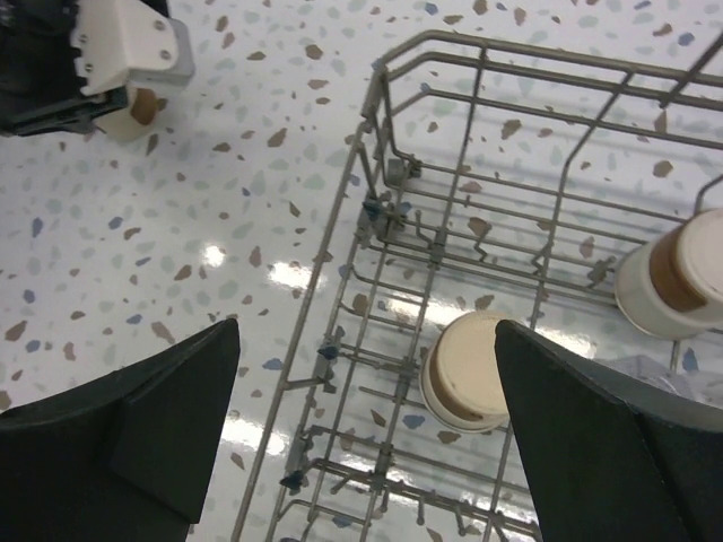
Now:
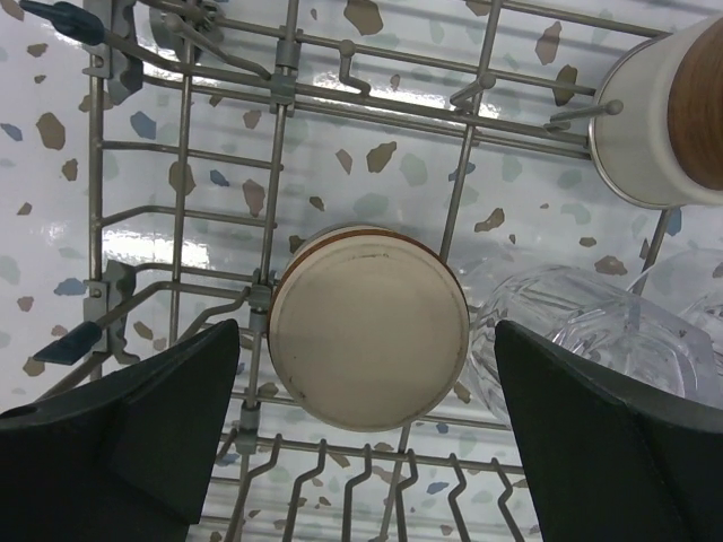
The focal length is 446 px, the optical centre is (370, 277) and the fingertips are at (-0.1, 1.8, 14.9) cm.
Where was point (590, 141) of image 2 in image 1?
[615, 296]
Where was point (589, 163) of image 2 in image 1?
[619, 314]
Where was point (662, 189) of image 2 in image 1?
[660, 318]
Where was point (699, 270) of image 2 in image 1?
[699, 383]
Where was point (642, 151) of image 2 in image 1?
[642, 296]
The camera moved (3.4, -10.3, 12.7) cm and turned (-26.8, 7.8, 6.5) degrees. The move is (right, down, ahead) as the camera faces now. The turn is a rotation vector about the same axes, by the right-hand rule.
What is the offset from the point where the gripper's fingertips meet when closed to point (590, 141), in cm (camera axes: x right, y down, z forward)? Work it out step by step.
Same point in image 1: (615, 296)
Lens distortion: small
Without the rotation = (615, 296) rotated by (26.8, -7.8, -6.5) degrees = (550, 54)
Shift in y = 54 - 141 = -87 px
Pixels from centre = 54 - 277 = -223 px
Depth = (focal length · move down - pixels from centre · move ahead) / shift = (446 · (-10.3) - (-223) · 12.7) / (-87) = (-4593.8 - (-2832.1)) / (-87) = -1761.7 / (-87) = 20.2 cm
Right of the camera = (x - centre x) · depth / focal length = (590 - 370) · 20.2 / 446 = 10.0 cm
Down from the camera = (y - centre y) · depth / focal length = (141 - 277) · 20.2 / 446 = -6.2 cm
From the fingertips = (right, down, depth) - fingertips = (10.0, -6.2, 20.2) - (-0.1, 1.8, 14.9) = (10.1, -8.0, 5.3) cm
Between the fingers? no
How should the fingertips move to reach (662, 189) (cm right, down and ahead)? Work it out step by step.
Same point in image 1: (660, 318)
Lens distortion: small
Without the rotation = (660, 318) rotated by (26.8, -7.8, -6.5) degrees = (590, 75)
Shift in y = 75 - 189 = -114 px
Pixels from centre = 75 - 277 = -202 px
Depth = (focal length · move down - pixels from centre · move ahead) / shift = (446 · (-10.3) - (-202) · 12.7) / (-114) = (-4593.8 - (-2565.4)) / (-114) = -2028.4 / (-114) = 17.8 cm
Right of the camera ≈ 11.9 cm
Down from the camera ≈ -3.6 cm
From the fingertips = (right, down, depth) - fingertips = (11.9, -3.6, 17.8) - (-0.1, 1.8, 14.9) = (12.0, -5.4, 2.9) cm
Between the fingers? no
